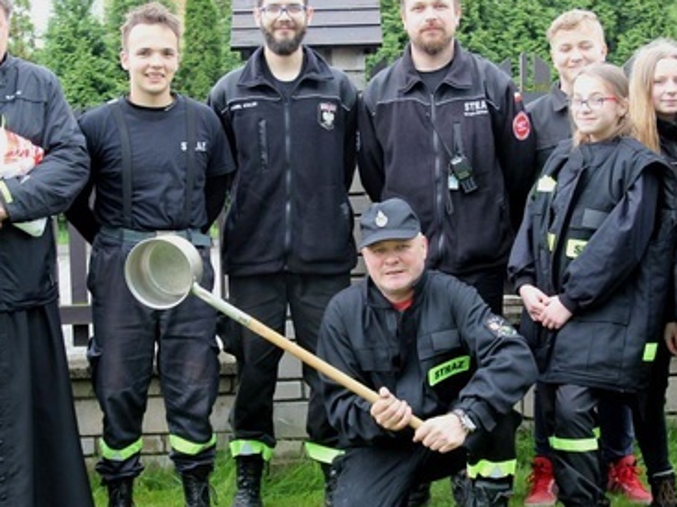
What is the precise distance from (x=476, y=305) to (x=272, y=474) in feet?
6.59

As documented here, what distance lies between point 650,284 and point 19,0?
761 inches

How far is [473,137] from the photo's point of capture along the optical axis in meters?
4.79

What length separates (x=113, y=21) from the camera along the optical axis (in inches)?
649

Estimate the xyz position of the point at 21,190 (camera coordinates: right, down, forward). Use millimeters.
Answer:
(-1261, -249, 4238)

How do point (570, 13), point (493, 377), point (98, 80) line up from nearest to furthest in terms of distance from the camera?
point (493, 377) < point (570, 13) < point (98, 80)

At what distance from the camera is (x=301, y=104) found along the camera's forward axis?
194 inches

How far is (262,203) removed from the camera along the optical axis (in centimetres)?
493

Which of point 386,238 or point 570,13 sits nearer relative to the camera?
point 386,238

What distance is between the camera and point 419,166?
4.81 metres

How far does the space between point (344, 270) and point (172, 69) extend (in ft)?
3.99

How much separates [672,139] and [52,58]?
12.8 metres

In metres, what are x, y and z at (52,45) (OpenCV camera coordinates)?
(-4.25, -3.10, 15.84)

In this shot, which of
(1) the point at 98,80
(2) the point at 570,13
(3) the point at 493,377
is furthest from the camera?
(1) the point at 98,80

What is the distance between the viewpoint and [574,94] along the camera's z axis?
4.42 metres

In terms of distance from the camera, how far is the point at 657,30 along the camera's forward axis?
50.7ft

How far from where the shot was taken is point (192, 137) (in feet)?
15.5

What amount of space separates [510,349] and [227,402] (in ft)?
7.17

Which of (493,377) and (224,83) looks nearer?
(493,377)

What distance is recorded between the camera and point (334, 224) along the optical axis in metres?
4.97

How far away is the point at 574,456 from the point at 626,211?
1.01 m

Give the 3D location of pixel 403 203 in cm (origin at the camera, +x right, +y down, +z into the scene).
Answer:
(26, -20, 427)
